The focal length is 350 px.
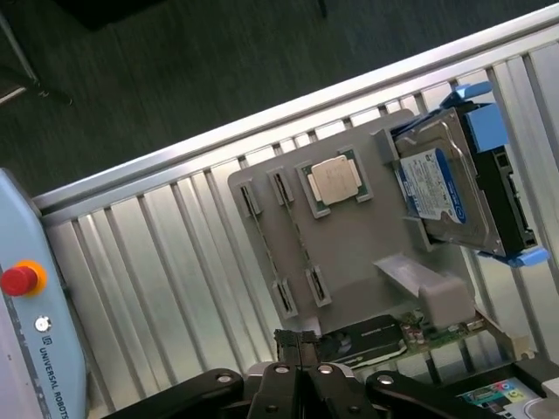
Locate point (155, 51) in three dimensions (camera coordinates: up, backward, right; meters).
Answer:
(0.568, -1.197, -0.434)

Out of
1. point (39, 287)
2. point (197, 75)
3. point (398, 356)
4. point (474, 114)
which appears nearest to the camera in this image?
point (474, 114)

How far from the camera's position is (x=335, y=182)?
349 mm

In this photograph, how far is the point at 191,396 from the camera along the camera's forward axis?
9.0 centimetres

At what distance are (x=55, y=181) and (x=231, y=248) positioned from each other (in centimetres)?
112.7

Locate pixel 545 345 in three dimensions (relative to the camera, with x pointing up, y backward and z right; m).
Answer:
(-0.145, -0.373, 0.292)

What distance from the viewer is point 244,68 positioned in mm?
1194

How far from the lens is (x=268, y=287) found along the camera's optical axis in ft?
1.22

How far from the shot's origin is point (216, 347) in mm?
382

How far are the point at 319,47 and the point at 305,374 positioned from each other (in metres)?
1.26

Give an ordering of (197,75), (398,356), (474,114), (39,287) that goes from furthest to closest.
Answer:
(197,75), (39,287), (398,356), (474,114)

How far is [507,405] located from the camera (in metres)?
0.33

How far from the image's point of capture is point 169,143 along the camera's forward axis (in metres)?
1.20

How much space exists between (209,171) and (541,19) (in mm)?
385

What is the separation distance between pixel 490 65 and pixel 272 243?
0.978 ft

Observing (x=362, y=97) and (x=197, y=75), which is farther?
(x=197, y=75)

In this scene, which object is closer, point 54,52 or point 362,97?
point 362,97

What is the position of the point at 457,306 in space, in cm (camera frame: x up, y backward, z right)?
(-6.2, -22.8, 11.9)

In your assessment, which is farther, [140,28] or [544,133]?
[140,28]

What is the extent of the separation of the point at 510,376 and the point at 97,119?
1.32m

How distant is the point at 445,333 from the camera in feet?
0.98

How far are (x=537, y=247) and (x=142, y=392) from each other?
0.41 m

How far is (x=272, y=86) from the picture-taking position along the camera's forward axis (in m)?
1.19
